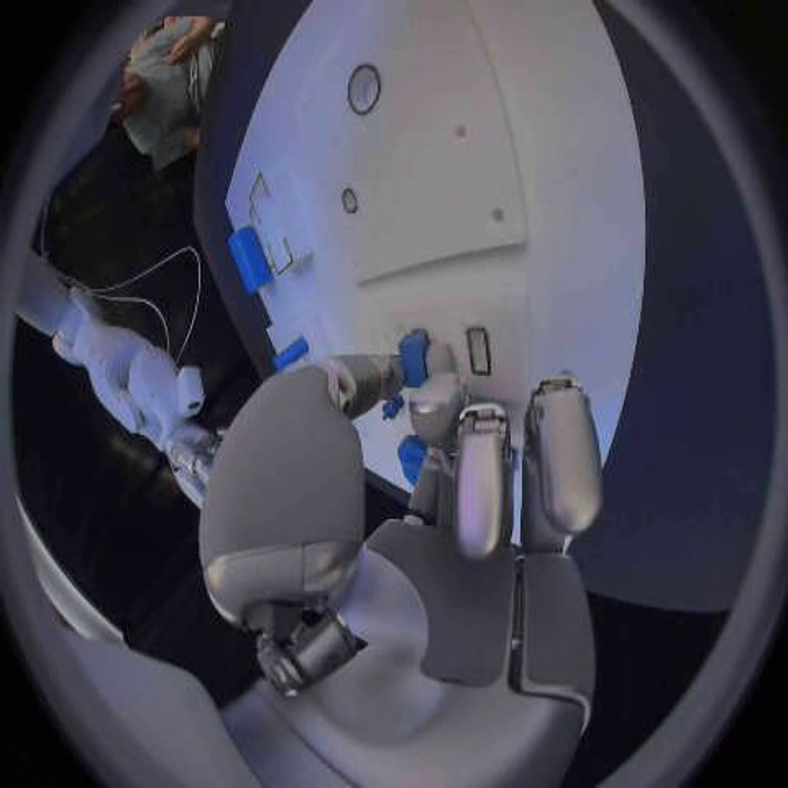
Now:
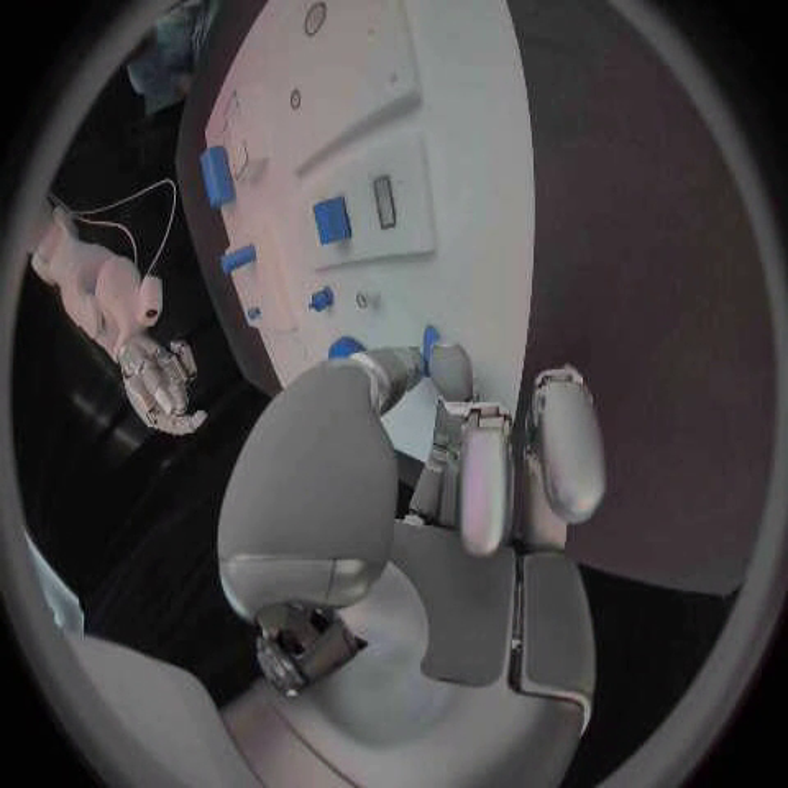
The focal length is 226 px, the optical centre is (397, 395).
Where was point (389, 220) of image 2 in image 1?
[483, 368]
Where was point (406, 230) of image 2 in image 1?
[499, 378]
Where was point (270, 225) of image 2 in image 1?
[324, 323]
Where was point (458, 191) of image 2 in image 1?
[557, 351]
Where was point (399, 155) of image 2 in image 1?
[499, 308]
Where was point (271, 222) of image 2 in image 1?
[325, 320]
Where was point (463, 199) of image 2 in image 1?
[561, 359]
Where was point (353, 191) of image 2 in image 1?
[439, 328]
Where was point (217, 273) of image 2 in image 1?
[255, 339]
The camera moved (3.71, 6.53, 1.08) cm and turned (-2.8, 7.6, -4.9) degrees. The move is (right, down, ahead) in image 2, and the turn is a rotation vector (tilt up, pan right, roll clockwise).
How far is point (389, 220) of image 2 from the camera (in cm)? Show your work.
Same point in image 1: (483, 368)
Lens distortion: too large to triangulate
Depth ≈ 11.5 cm
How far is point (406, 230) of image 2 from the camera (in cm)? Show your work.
Same point in image 1: (499, 378)
Lens distortion: too large to triangulate
Depth ≈ 11.3 cm
